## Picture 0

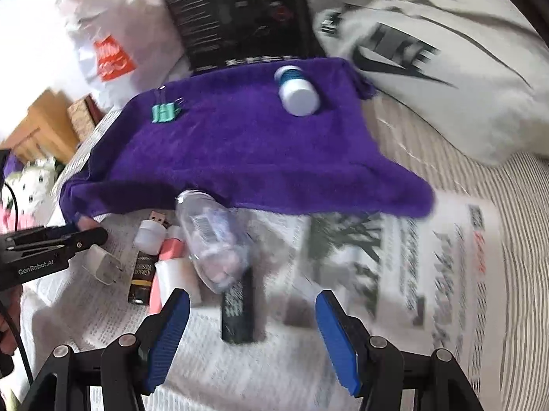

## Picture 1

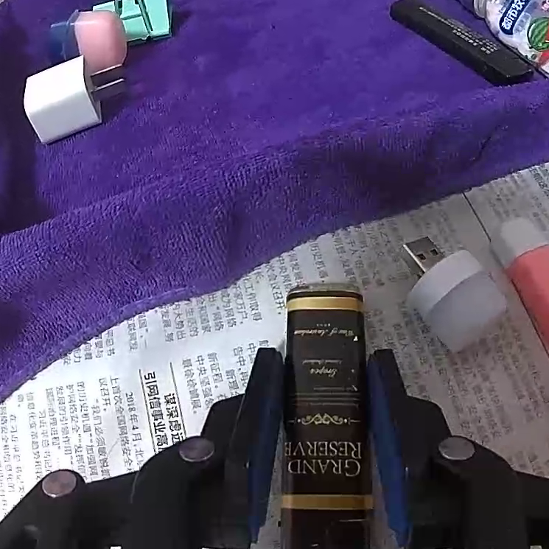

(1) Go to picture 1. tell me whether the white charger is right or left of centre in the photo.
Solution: Right.
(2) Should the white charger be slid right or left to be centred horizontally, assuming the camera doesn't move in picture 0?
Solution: Right.
